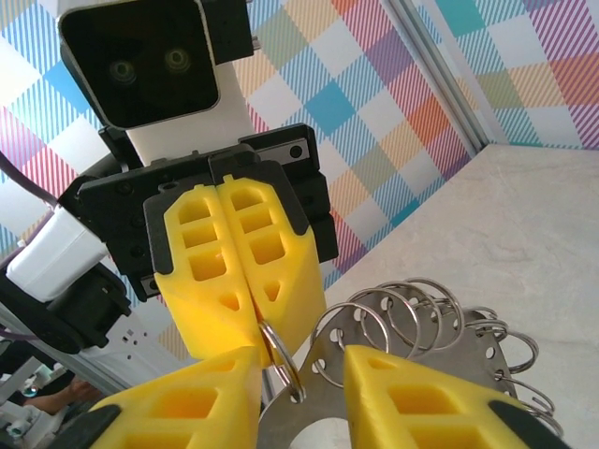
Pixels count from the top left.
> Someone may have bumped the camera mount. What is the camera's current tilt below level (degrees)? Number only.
21
